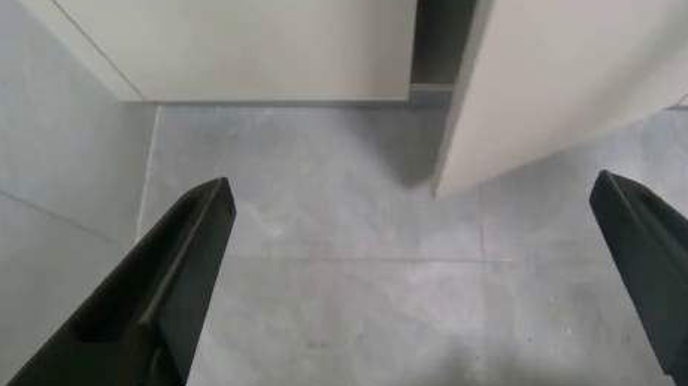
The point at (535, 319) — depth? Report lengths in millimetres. ~711 millimetres
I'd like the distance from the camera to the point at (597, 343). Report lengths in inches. ~27.1 inches
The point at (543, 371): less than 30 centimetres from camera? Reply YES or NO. NO
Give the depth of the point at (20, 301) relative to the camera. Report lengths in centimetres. ~57.5 centimetres
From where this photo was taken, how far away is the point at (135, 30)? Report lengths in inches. ~24.2 inches
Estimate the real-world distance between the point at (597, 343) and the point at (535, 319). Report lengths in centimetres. ~9.7 centimetres
